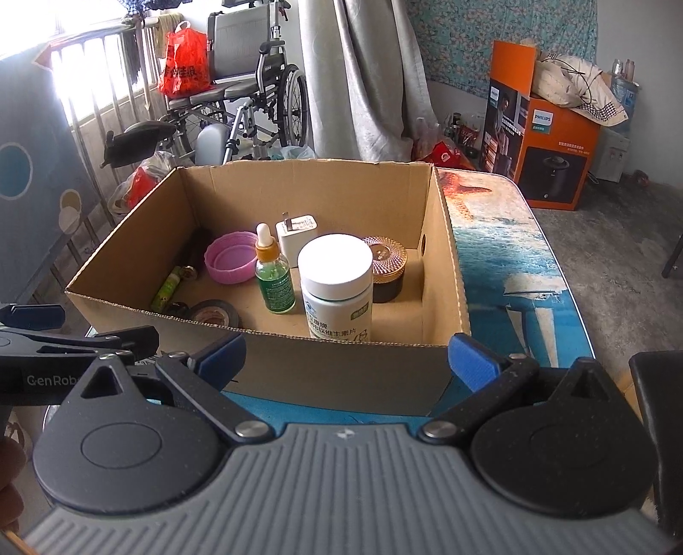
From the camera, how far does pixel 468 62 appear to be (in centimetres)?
155.2

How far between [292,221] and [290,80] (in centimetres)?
137.5

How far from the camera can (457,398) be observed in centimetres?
25.2

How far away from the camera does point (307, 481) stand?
0.043 m

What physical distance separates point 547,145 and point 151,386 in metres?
1.524

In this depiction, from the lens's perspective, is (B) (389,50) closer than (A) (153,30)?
Yes

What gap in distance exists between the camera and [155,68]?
1.435 meters

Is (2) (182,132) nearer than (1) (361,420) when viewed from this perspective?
No

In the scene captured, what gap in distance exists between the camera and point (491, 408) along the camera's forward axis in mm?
64

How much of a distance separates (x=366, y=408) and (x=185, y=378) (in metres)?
0.194

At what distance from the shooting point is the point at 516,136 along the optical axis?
1.199 metres

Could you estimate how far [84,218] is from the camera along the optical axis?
110.2 cm

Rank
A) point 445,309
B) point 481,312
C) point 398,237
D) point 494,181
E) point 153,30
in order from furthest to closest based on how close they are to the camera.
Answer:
point 153,30
point 494,181
point 398,237
point 481,312
point 445,309

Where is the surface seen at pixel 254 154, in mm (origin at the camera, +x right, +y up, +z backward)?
(-396, 467, -1300)

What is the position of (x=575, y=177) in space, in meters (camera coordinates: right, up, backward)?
(1.113, 0.411, -1.218)

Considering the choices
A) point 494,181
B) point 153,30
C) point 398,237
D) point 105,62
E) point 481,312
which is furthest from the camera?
point 153,30

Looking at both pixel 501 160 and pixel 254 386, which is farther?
pixel 501 160

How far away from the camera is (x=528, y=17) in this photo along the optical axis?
126.3 centimetres

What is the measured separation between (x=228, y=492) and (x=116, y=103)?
189.1 centimetres

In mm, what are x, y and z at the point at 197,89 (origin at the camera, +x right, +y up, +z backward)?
(-655, 761, -1155)

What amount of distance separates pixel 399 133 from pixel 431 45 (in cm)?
73.6

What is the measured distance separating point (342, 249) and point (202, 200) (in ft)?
0.843

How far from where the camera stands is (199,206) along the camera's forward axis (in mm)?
395
